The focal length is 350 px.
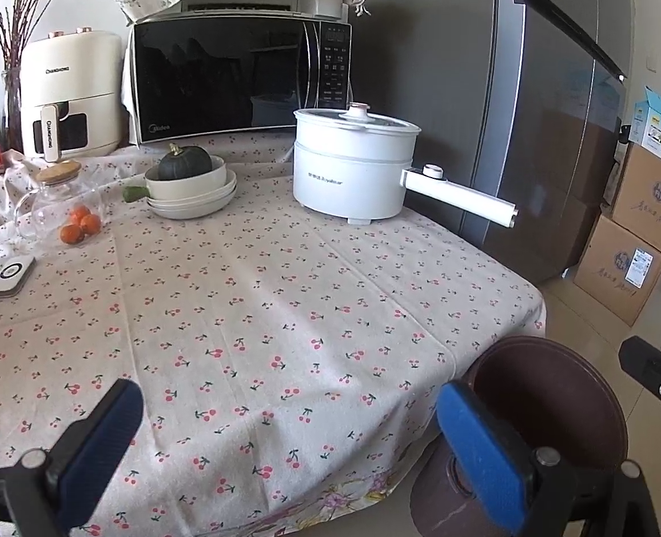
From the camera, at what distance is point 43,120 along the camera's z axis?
17.60 inches

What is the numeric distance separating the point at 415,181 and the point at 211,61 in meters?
0.434

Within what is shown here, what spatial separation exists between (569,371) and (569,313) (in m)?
0.715

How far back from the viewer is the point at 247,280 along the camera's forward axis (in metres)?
0.438

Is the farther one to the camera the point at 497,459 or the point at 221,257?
the point at 221,257

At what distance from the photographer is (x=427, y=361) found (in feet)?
1.105

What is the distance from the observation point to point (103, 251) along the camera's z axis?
1.512ft

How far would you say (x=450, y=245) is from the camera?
583 mm

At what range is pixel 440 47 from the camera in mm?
645

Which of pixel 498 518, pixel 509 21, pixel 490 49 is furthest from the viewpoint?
pixel 490 49

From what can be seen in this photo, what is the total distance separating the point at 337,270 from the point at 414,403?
213mm

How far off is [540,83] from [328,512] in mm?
817

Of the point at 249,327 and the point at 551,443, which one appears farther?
the point at 551,443

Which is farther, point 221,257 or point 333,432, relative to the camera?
point 221,257

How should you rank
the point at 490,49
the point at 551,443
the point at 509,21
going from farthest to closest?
the point at 490,49 → the point at 509,21 → the point at 551,443

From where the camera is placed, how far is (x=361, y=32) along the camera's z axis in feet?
2.793

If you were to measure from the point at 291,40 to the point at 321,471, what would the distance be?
2.344 feet

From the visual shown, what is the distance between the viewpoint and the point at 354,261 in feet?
1.642

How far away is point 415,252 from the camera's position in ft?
1.798

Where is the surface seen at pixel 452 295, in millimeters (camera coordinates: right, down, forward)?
(164, 35, 450)

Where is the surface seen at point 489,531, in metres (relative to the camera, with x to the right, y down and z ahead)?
(0.217, 0.328, 0.321)

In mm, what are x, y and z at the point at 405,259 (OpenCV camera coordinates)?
(114, -14, 524)

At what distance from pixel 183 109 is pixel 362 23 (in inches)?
24.04
